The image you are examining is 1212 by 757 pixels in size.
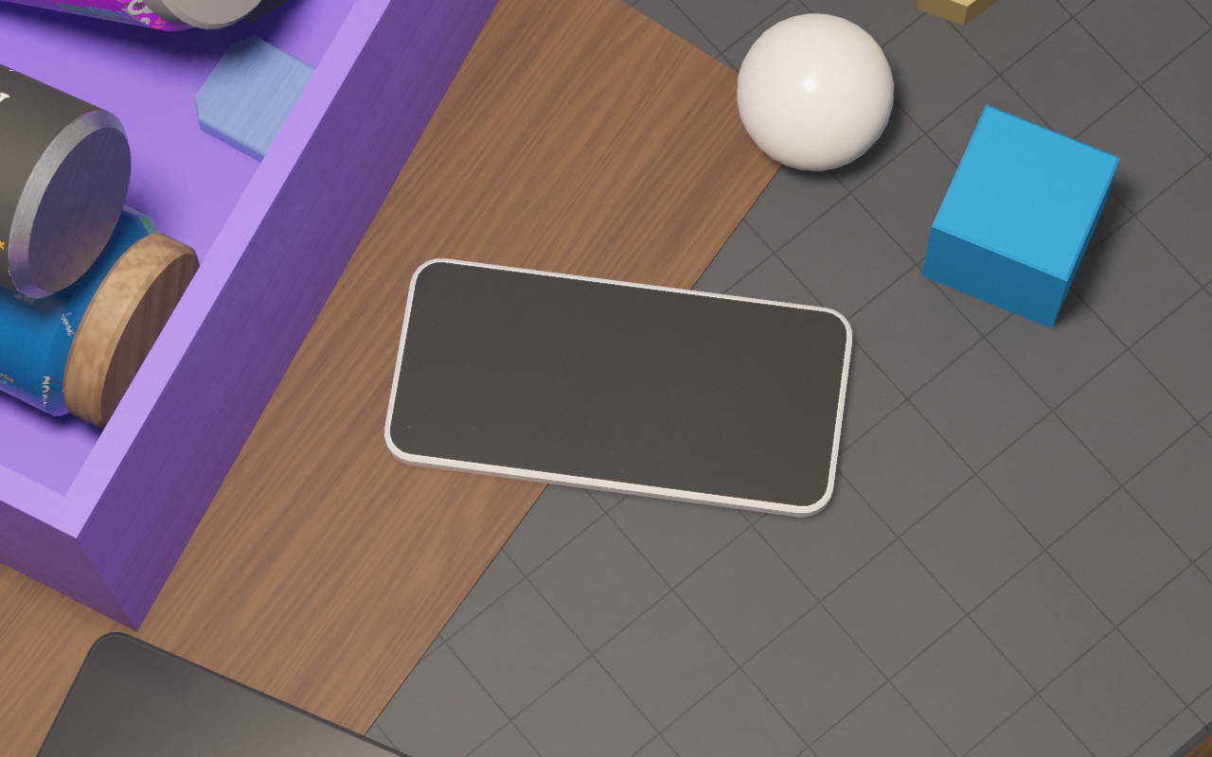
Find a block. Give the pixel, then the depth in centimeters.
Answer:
(1019,216), 111.4 centimeters

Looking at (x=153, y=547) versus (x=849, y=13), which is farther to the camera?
(x=849, y=13)

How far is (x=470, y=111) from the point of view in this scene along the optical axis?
1184 millimetres

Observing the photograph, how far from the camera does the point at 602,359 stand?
3.750 feet

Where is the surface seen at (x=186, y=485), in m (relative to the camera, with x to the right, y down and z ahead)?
(-0.145, 0.037, 1.098)

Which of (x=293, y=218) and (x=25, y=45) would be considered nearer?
(x=293, y=218)

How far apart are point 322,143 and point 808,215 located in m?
0.199

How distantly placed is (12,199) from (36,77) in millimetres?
190

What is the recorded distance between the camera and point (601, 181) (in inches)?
46.23

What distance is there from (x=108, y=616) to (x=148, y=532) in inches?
2.22

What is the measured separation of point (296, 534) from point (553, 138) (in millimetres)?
177

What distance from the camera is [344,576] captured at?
1127mm

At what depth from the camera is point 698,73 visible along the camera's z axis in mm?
1187

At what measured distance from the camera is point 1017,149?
1.122 meters

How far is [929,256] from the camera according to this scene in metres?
1.140

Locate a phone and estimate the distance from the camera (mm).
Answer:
(620, 387), 1139 mm

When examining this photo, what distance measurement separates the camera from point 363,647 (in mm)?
1119

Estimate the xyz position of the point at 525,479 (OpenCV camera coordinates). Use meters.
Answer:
(-0.029, 0.036, 1.135)
